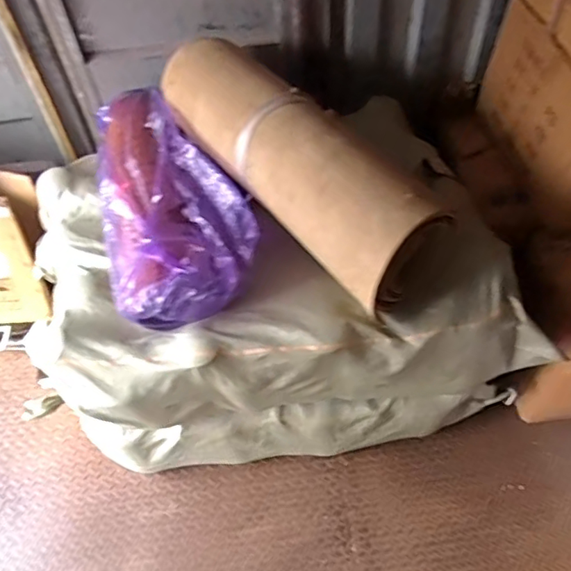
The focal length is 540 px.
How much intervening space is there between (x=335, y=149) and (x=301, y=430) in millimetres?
726

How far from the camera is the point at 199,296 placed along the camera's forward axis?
3.504 ft

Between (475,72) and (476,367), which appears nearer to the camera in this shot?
(476,367)

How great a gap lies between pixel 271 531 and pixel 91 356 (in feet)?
2.28

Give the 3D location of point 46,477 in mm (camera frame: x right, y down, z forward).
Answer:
(-683, 550, 1496)

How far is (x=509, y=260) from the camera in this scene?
1.16 m

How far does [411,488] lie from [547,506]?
0.36 m

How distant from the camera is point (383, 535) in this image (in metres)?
1.36

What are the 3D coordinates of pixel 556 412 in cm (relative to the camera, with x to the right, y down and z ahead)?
(75.3, 35.3, 144.7)

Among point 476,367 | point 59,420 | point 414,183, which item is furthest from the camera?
point 59,420

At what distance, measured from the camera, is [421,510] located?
1.40 meters

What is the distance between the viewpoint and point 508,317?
1.14 metres

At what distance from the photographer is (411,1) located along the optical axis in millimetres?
1426

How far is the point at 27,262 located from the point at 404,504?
1225 millimetres

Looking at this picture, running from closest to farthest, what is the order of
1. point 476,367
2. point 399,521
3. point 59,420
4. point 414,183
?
point 414,183 < point 476,367 < point 399,521 < point 59,420

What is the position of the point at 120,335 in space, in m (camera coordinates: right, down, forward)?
(-0.345, 0.106, 1.122)

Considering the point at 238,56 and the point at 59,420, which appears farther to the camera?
the point at 59,420

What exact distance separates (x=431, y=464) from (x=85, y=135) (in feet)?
4.38

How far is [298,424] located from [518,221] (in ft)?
2.48

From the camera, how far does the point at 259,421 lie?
1355 millimetres

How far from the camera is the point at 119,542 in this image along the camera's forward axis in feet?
4.55

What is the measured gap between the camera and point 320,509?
1.42 metres

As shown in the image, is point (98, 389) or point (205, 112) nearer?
point (98, 389)
